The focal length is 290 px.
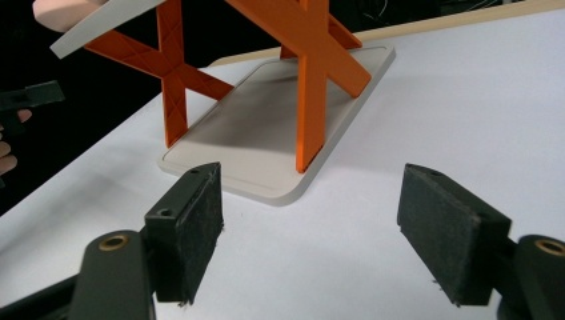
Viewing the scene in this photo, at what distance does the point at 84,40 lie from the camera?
22.4cm

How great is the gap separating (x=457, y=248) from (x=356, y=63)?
24.4cm

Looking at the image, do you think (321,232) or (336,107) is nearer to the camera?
(321,232)

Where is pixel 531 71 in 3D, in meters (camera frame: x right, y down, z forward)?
(0.208, -0.074, 0.241)

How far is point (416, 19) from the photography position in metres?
1.745

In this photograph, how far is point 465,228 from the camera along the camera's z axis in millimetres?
68

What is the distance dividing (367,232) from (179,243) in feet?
0.499

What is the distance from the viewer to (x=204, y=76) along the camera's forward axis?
1.379ft

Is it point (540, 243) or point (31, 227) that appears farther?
point (31, 227)

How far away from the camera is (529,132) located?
0.650ft

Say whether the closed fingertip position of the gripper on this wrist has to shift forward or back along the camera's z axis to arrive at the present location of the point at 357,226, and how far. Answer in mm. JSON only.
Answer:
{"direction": "forward", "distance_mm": 87}

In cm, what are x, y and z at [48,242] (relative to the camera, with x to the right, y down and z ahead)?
(-30.1, 10.6, 37.0)

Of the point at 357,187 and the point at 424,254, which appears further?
the point at 357,187

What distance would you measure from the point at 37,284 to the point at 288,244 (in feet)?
0.962

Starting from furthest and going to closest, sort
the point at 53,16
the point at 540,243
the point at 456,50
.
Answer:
1. the point at 456,50
2. the point at 53,16
3. the point at 540,243

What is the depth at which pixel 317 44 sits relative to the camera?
233 mm

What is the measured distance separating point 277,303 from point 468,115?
20.5cm

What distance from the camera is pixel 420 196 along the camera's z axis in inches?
3.47

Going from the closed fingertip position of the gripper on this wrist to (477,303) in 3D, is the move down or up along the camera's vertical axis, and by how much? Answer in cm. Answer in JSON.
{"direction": "down", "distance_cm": 2.9}

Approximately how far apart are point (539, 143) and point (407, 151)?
0.081 meters

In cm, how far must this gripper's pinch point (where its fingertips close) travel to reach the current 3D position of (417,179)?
4.0

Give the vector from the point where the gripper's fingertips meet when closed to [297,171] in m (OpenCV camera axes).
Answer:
(0.004, 0.003, 0.132)

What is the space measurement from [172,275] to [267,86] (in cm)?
37.7

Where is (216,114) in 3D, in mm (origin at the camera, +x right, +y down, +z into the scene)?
(-96, -67, 422)

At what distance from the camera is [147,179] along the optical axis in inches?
15.05

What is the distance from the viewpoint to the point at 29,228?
0.421 m

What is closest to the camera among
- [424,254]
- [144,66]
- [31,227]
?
[424,254]
